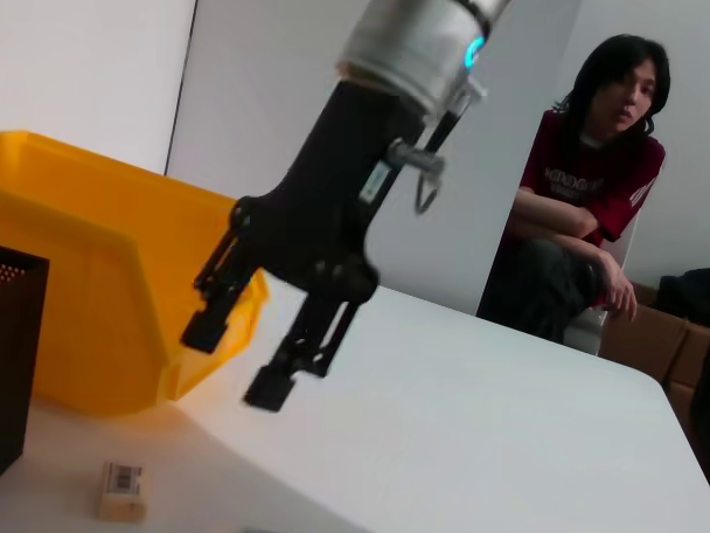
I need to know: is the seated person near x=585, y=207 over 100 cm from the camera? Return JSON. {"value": true}
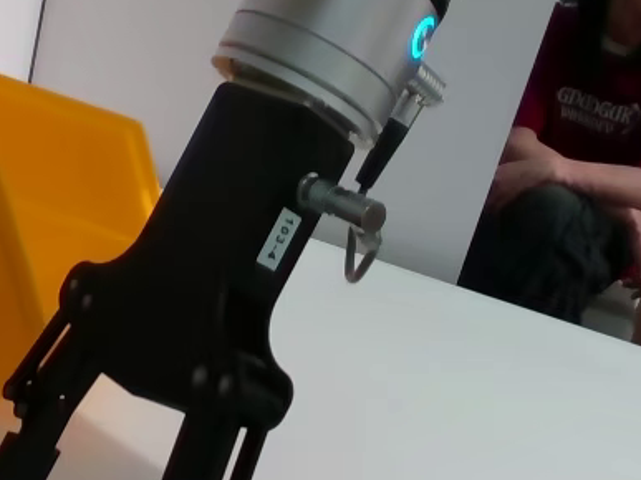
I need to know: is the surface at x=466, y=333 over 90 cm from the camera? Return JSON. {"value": false}
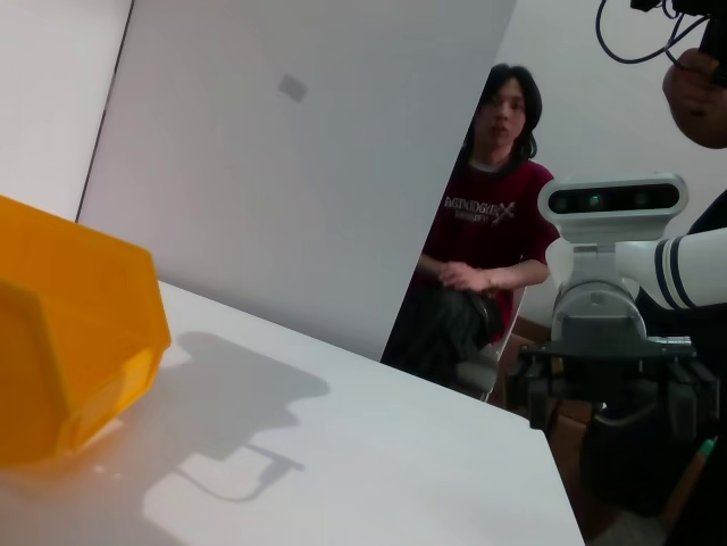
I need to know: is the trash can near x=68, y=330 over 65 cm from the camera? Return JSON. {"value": false}
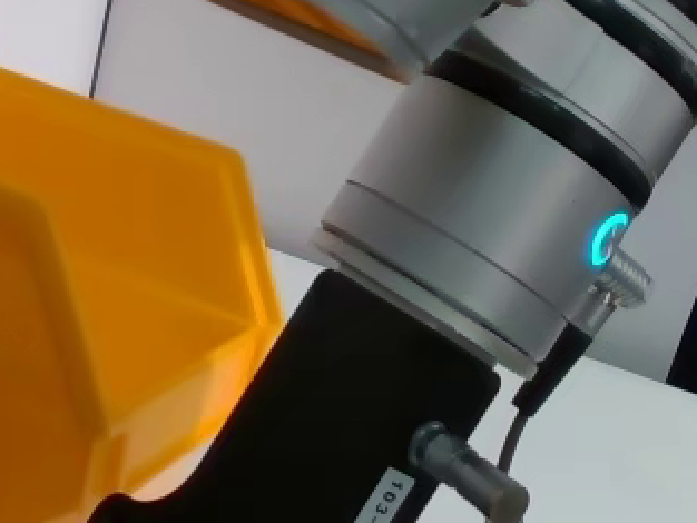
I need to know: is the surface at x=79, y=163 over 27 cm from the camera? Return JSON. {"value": true}
